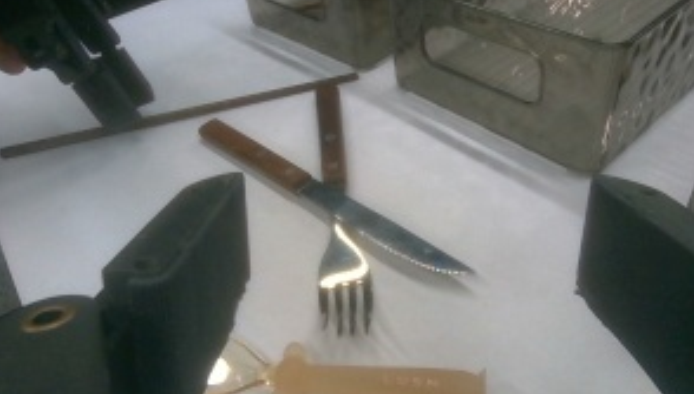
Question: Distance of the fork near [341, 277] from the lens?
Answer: roughly 0.240 m

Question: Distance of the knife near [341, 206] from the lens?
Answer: roughly 0.264 m

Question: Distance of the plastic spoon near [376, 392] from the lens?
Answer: roughly 0.189 m

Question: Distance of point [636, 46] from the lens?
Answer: roughly 0.215 m

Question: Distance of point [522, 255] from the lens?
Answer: roughly 0.234 m

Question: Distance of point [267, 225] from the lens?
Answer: roughly 0.273 m

